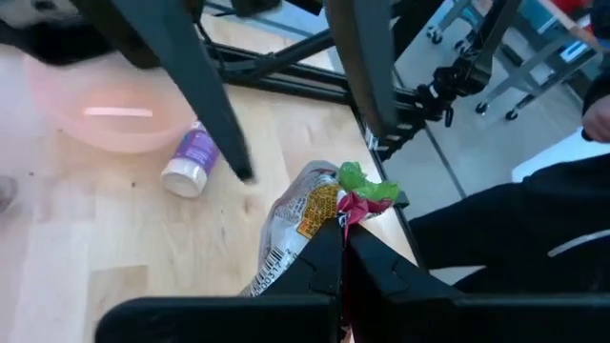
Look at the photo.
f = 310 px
Want the pink bowl located at 117,105 closer to the image centre? Push it from which side, right or left?
[a] right
[b] left
=> b
To push the pink bowl located at 117,105 off the farther of the photo's left and right edges, which side of it do I poke, left or right?
[a] left
[b] right
=> a
